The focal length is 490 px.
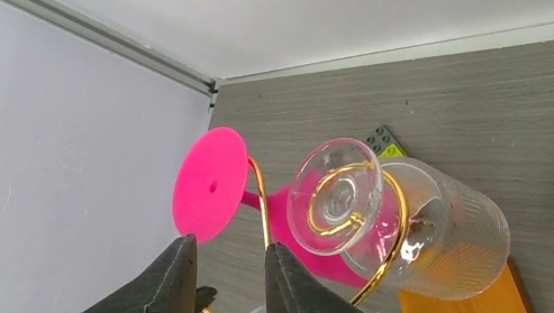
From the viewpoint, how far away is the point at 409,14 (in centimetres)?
60.0

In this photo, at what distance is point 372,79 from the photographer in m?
0.687

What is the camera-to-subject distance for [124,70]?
0.884m

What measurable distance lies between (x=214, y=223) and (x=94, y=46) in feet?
2.177

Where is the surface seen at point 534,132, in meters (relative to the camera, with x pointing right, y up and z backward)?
(0.260, 0.023, -0.518)

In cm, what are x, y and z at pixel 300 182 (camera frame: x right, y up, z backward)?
(1.1, -1.3, -24.6)

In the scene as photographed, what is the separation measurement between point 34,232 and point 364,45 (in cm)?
60.1

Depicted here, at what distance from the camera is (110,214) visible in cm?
87.1

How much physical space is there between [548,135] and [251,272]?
43.3 cm

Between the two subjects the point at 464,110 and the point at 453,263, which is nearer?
the point at 453,263

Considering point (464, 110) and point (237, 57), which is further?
point (237, 57)

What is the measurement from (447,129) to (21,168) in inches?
25.23

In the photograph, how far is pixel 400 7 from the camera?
1.936ft

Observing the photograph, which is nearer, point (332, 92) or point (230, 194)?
point (230, 194)

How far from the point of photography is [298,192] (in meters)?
0.246

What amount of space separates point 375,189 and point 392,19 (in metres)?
0.451

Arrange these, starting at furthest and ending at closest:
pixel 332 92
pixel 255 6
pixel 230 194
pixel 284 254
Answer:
pixel 332 92
pixel 255 6
pixel 230 194
pixel 284 254

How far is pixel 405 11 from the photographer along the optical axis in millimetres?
594

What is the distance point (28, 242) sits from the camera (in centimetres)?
76.9

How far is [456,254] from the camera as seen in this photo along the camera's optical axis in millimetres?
243

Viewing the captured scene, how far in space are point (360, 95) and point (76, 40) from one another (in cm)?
48.9

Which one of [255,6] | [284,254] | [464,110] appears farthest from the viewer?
[255,6]

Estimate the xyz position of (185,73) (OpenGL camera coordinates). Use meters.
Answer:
(-0.180, 0.161, -0.953)
